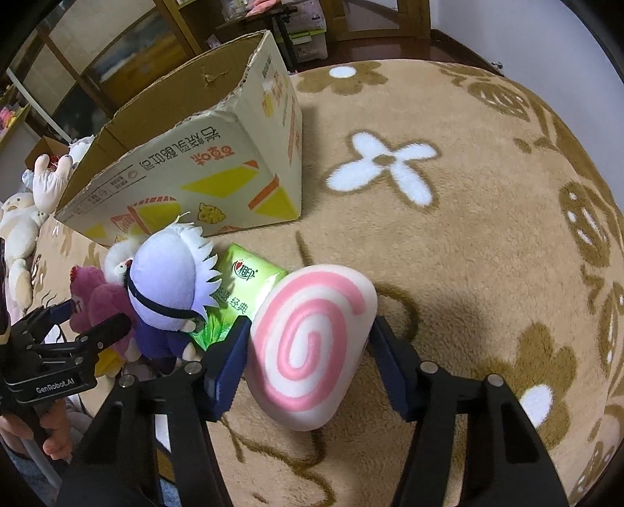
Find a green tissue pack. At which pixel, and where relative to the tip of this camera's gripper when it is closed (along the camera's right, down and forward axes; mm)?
(242,289), offset (-42, -19, 10)

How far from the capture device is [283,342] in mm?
98

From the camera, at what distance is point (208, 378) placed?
0.229 feet

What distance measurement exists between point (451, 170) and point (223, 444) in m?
0.279

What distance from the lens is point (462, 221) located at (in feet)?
0.477

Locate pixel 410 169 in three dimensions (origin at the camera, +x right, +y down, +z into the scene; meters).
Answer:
(0.077, -0.070, 0.168)

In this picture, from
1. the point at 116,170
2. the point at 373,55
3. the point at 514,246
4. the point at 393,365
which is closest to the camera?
the point at 393,365

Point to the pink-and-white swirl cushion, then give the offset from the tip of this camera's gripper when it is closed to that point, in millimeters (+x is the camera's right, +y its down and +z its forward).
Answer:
(312,343), offset (-1, -2, -35)

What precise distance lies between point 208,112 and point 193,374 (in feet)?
0.357

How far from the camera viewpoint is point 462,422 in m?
0.104

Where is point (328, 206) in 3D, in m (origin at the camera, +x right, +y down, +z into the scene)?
(0.013, -0.040, 0.180)

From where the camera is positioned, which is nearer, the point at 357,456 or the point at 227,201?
the point at 357,456

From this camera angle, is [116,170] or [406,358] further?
[116,170]

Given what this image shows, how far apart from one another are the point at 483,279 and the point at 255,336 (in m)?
0.145

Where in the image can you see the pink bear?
[98, 308]

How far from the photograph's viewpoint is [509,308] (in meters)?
0.118

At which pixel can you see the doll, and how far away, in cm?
[168, 285], 11.7 cm

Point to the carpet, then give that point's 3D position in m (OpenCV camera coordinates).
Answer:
(488,234), at (0.126, -0.017, 0.137)

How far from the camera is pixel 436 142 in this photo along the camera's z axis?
0.171 m

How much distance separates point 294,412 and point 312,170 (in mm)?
178

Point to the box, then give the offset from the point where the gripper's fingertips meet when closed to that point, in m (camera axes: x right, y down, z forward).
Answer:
(187,156), offset (-0.068, -0.092, -0.019)

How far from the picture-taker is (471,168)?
15.5cm

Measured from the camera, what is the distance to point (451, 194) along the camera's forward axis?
0.153 meters
